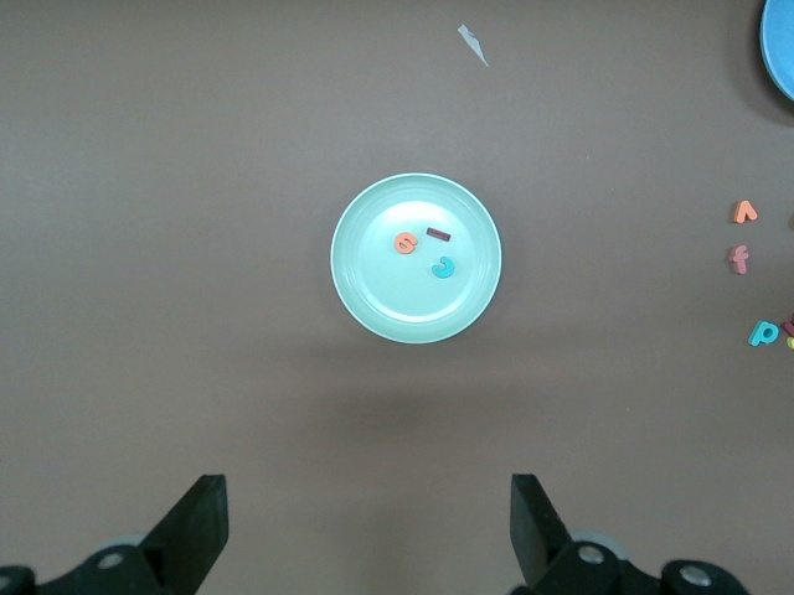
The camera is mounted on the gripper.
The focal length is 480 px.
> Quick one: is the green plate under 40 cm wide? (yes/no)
Yes
